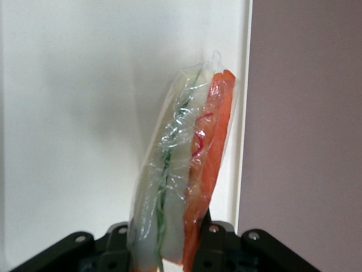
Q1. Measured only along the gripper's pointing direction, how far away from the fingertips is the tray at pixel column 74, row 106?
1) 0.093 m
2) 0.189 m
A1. 1

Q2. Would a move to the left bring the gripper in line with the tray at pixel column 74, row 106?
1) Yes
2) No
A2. 1

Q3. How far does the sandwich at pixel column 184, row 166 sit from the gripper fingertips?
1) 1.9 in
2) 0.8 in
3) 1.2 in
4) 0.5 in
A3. 1

